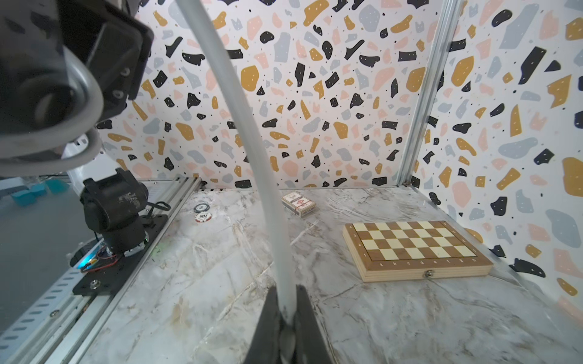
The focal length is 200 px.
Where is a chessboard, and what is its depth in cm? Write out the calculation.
Pixel: (401, 251)
Opposite edges: (350, 252), (477, 249)
Apparent size = √((477 - 350)² + (252 - 249)²) = 127 px
Actual size ≈ 24.6 cm
Distance = focal length · actual size / apparent size = 200 · 24.6 / 127 = 38.7 cm
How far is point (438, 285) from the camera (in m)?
0.363
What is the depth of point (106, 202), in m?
0.338
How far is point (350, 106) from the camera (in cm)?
64.2
